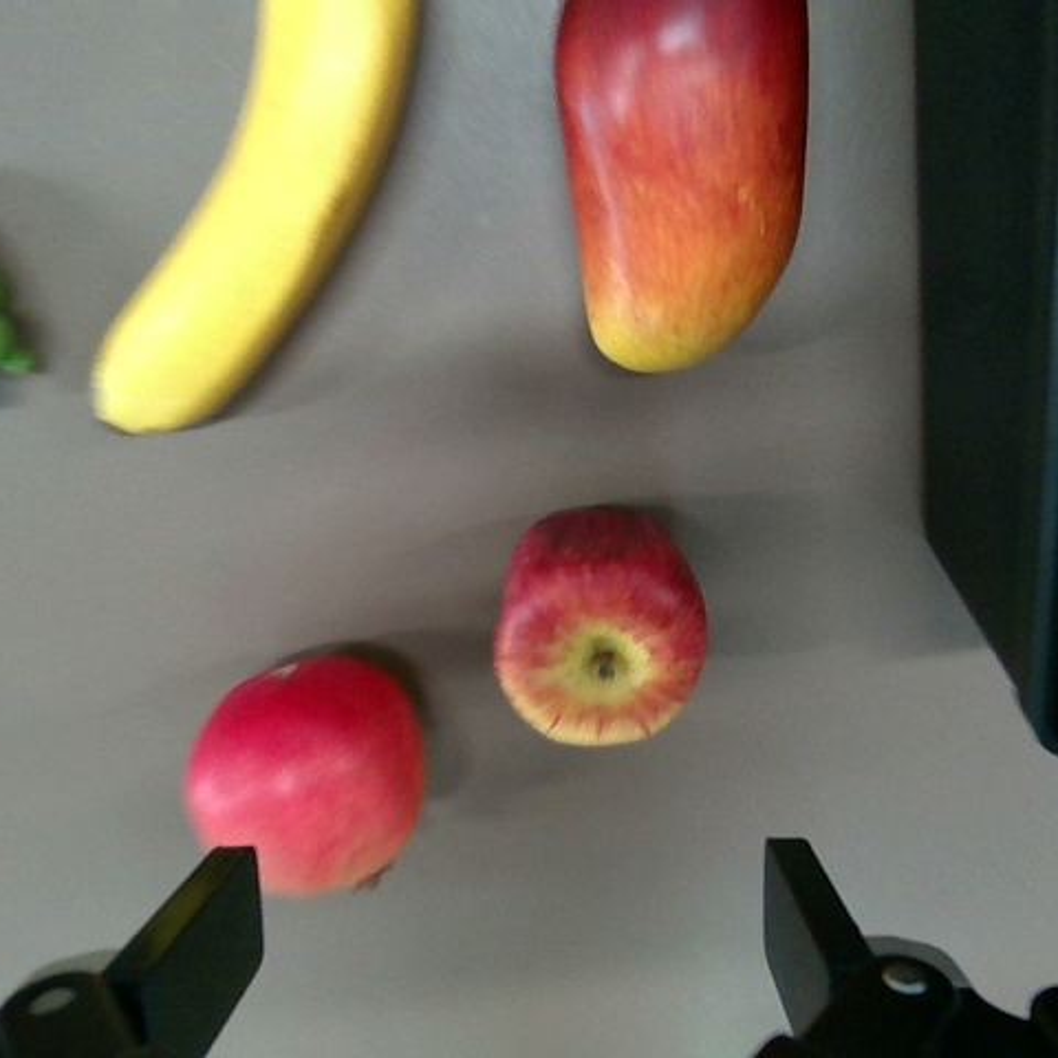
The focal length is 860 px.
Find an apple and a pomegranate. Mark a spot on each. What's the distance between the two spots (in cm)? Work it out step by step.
Apple: pixel (602, 624), depth ≈ 24.7 cm
Pomegranate: pixel (309, 770), depth ≈ 26.7 cm
Difference across the image ≈ 10.3 cm
Depth difference = 26.7 - 24.7 = 2.0 cm
Distance = √(difference across the image² + depth difference²) = √(10.3² + 2.0²) = 10.5 cm
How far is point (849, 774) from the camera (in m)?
0.342
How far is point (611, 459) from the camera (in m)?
0.289
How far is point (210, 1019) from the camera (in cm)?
12.9
